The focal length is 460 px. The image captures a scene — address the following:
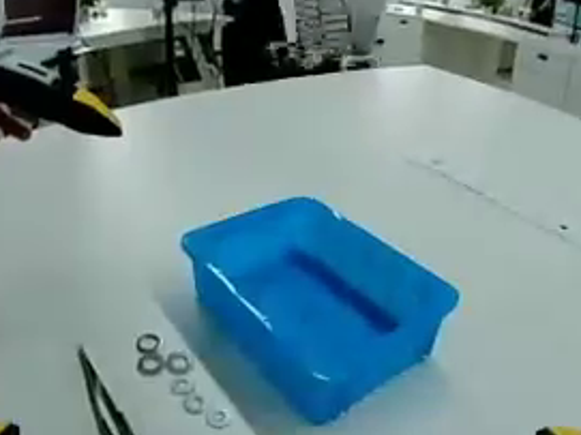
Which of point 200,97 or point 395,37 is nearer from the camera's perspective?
point 200,97

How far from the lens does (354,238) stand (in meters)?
0.347

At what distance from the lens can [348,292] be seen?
1.155 feet

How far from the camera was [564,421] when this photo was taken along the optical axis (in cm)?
24.0

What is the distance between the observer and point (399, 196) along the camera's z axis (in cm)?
50.7

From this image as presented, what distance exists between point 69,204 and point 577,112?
2.562 m

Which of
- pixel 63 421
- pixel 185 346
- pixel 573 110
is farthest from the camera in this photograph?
pixel 573 110

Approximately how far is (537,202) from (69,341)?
20.97 inches

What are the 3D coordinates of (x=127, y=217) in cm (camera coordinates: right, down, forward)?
(-16.9, -0.1, 45.0)

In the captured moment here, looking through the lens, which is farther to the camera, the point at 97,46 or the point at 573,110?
the point at 573,110

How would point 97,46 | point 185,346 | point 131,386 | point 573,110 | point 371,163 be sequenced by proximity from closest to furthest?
point 131,386 → point 185,346 → point 371,163 → point 97,46 → point 573,110

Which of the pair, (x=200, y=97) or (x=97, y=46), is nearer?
(x=200, y=97)

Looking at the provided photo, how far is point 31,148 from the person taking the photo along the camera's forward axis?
2.045 feet

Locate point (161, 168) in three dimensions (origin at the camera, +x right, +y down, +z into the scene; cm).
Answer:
(-16.2, -6.3, 55.5)

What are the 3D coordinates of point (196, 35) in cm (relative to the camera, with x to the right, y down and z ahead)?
(-50.4, -98.5, 227.0)

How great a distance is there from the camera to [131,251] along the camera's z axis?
399 mm

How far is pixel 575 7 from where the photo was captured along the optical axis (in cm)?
373.9

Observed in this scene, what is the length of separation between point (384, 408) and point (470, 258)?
200mm

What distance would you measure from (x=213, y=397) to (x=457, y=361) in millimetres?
170

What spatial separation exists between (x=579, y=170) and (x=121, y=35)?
202.1cm

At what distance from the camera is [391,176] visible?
1.819 ft

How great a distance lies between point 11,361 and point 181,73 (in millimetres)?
2412

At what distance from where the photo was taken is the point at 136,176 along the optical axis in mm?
534
